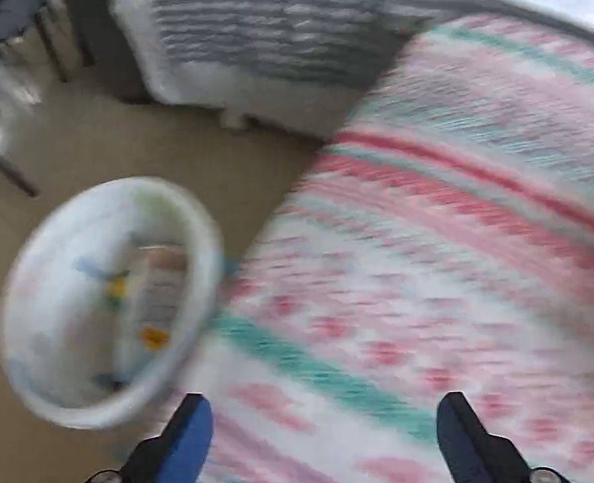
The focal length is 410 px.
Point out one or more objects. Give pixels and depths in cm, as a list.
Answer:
- patterned tablecloth (421, 293): 18.8 cm

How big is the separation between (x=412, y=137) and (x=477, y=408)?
16.7 centimetres

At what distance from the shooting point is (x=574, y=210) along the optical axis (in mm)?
195

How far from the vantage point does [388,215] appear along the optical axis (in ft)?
0.711

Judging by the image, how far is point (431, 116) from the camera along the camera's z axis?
0.834ft

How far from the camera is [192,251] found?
0.818 ft

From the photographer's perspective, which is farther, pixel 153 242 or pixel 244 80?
pixel 244 80

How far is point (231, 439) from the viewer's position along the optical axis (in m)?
0.167

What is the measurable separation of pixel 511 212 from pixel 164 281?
0.800 feet

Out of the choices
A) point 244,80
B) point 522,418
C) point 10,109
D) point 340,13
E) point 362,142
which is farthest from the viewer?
point 10,109

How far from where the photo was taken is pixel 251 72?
587 mm

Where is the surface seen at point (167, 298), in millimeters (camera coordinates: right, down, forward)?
(-99, 42, 300)

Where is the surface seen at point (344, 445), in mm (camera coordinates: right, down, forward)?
(19, 85, 156)

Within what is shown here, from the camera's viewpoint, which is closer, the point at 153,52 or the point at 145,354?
the point at 145,354

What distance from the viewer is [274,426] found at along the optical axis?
16.7cm

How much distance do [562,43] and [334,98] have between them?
0.320m

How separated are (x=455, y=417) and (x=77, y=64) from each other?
1.628 metres

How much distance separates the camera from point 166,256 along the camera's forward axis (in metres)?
0.310
